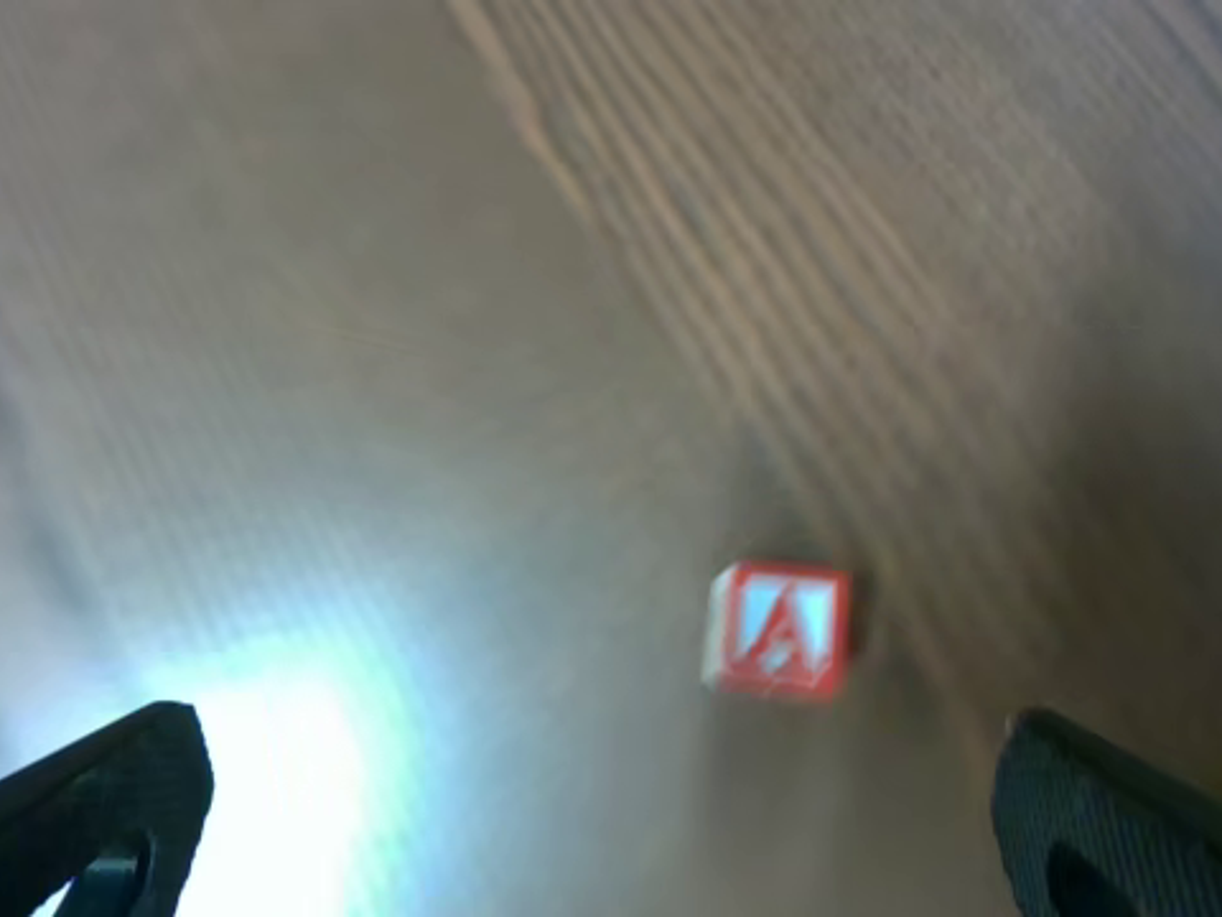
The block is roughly 3.5cm across.
